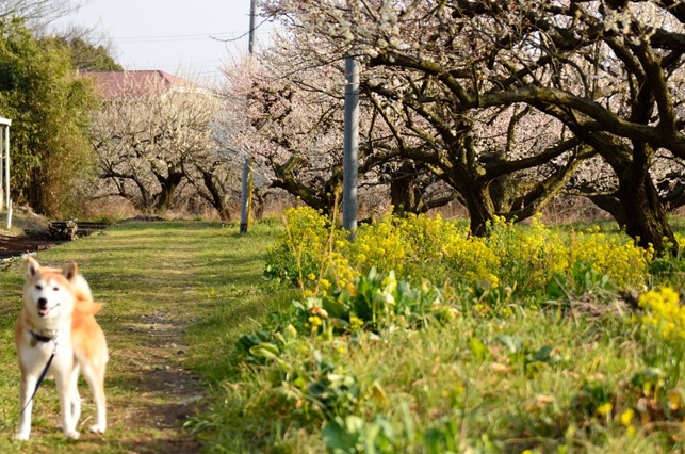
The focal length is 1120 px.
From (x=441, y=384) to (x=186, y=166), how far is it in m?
41.5

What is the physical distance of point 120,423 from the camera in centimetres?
704

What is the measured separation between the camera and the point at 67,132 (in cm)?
3745

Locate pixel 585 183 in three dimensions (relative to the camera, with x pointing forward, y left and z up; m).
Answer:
(22.47, -4.85, 0.86)

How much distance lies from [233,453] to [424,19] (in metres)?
5.44

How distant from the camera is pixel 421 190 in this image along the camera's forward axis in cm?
2732

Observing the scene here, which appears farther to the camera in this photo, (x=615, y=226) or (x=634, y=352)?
(x=615, y=226)

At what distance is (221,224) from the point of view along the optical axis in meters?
35.8

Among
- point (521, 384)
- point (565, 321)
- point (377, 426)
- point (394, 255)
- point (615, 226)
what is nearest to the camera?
point (377, 426)

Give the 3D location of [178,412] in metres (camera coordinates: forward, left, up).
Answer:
(7.43, 1.09, -1.24)

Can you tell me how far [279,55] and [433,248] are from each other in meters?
9.15

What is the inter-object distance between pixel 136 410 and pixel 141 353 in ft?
7.63

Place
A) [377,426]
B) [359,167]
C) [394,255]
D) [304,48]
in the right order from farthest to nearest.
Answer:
[359,167], [304,48], [394,255], [377,426]

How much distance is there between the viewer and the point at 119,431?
6820 millimetres

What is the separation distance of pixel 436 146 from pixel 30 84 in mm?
22907

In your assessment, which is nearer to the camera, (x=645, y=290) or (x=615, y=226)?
(x=645, y=290)

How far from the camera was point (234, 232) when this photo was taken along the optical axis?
30.3 metres

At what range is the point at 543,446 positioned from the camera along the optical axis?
196 inches

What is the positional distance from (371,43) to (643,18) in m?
2.28

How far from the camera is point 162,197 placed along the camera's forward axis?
45.8m

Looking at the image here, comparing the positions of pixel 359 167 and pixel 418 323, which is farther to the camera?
pixel 359 167

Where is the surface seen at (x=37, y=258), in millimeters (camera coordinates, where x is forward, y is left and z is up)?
(20331, 5549, -572)

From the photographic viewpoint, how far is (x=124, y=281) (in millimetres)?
15942
